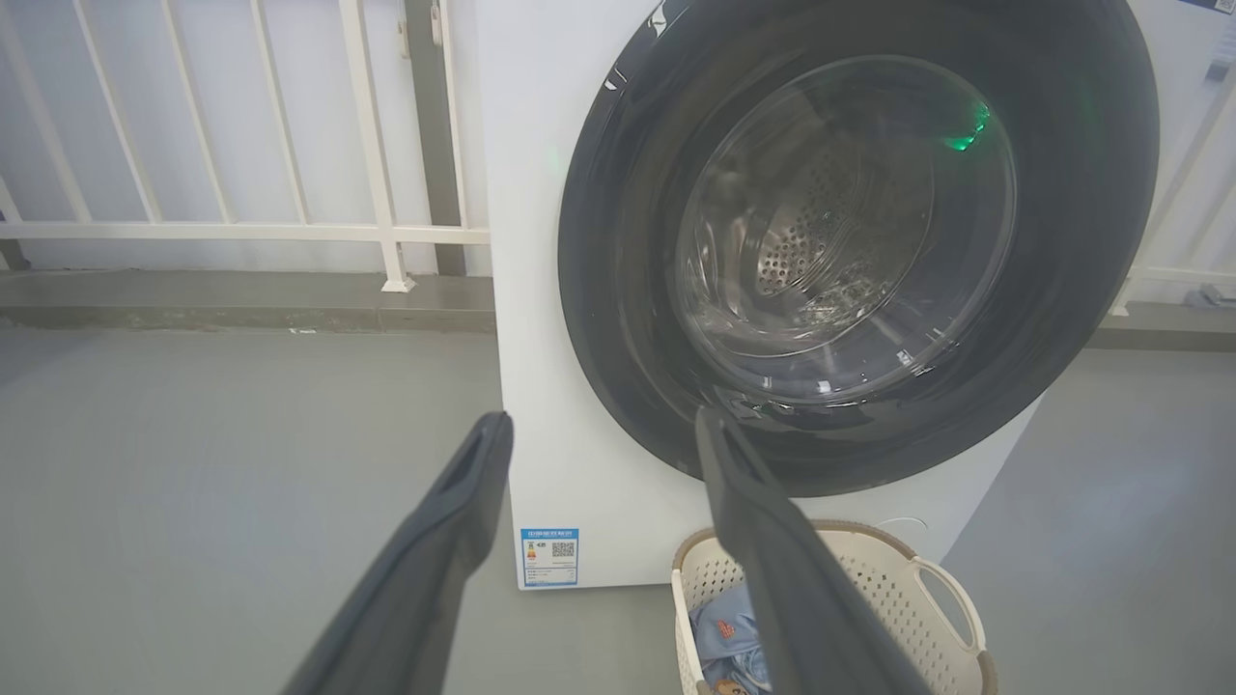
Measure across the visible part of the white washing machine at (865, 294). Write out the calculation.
Physical size ≈ 52.0 cm
Opposite edges: (495, 294), (1113, 294)
Apparent size = 1113 - 495 = 618 px
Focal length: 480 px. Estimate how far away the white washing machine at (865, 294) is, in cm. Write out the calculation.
Depth = focal length × physical size / apparent size = 480 × 52.0 / 618 = 40.4 cm
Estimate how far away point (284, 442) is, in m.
0.761
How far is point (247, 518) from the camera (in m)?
0.641
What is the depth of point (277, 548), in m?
0.607
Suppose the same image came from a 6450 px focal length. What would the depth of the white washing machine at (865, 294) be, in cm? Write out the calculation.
Depth = focal length × physical size / apparent size = 6450 × 52.0 / 618 = 542.7 cm
